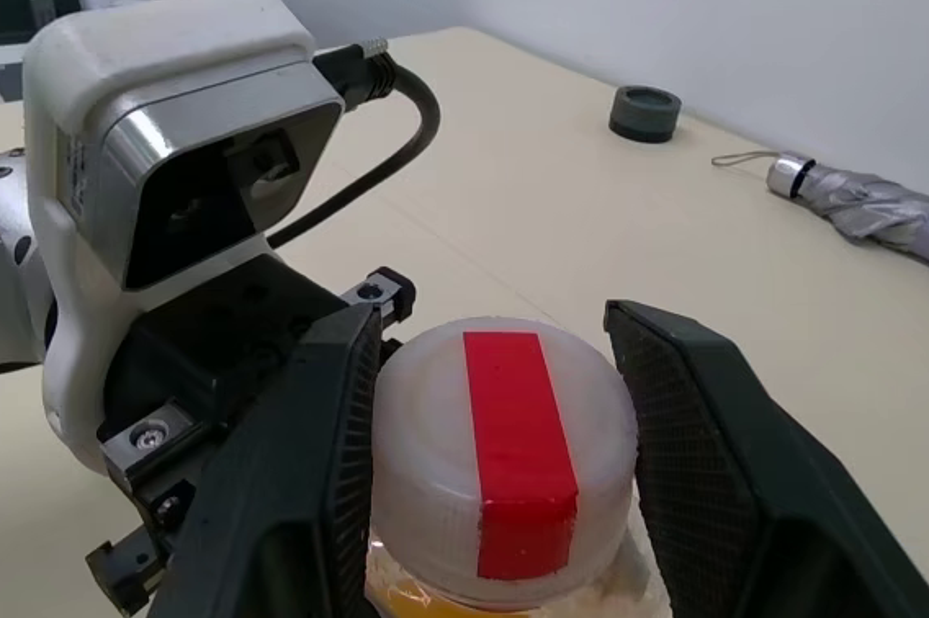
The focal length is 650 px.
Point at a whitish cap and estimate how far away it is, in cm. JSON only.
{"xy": [506, 434], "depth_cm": 8.1}
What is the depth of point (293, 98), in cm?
11.6
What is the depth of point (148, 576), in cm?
13.1
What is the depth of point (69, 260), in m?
0.128
